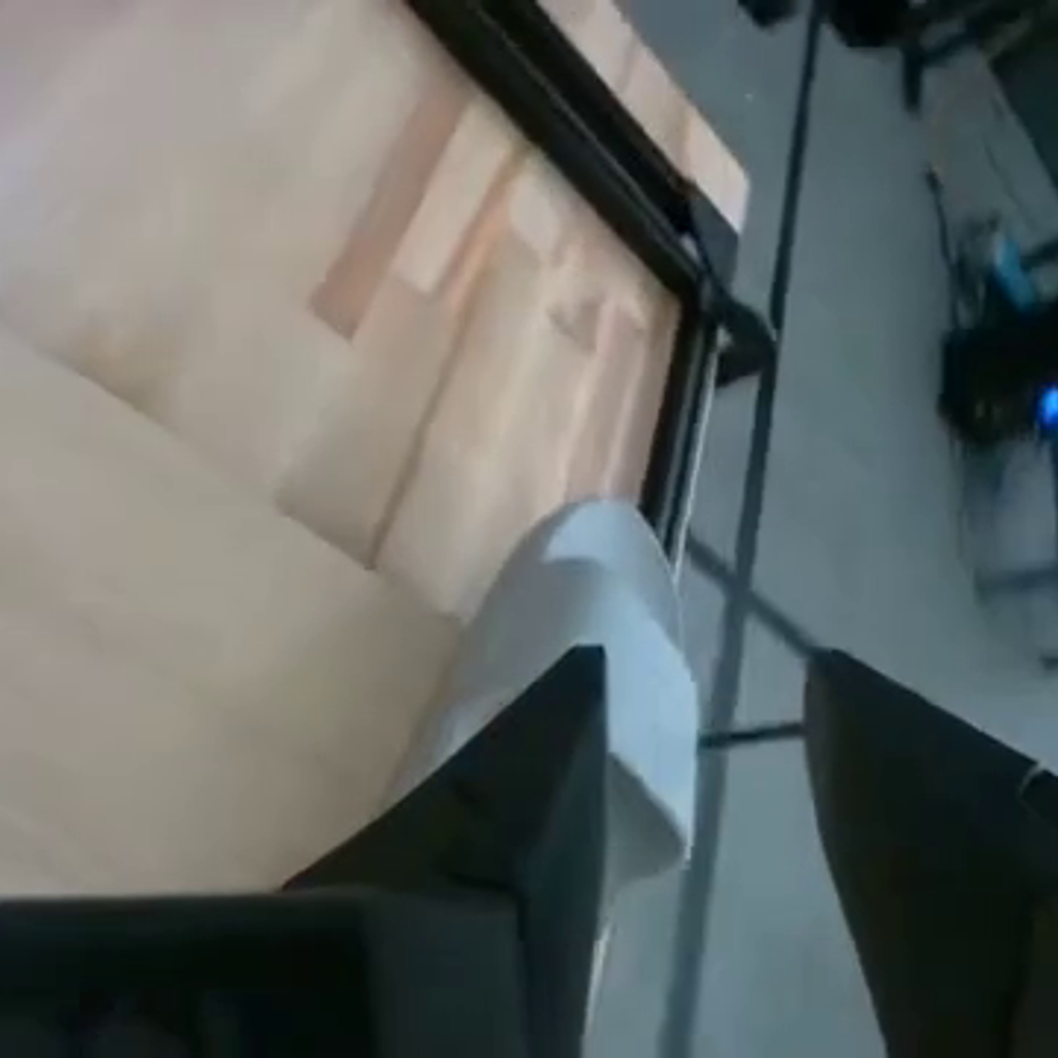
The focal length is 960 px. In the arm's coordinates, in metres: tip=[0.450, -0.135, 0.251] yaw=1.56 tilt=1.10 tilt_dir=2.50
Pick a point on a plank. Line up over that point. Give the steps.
Plank: pixel (72, 686)
Spot straight below the gripper: (23, 837)
Gap right in the picture ~ 0.002 m
Gap up in the picture ~ 0.038 m
Picture right, in the arm's axes = (cos(yaw), sin(yaw)) = (cos(1.56), sin(1.56)) = (0.011, 1.000)
Picture up, in the arm's axes = (-sin(yaw), cos(yaw)) = (-1.000, 0.011)
Move = gap right * picture right + gap up * picture up = 0.002 * (0.011, 1.000) + 0.038 * (-1.000, 0.011) = (-0.038, 0.002) m
Goal = tip + move = (0.450, -0.135) + (-0.038, 0.002) = (0.412, -0.133) m
Distance to move = sqrt((-0.038)**2 + 0.002**2) = 0.038 m
Already lined up (within 0.02 m)? 0.038 >= 0.02, so no
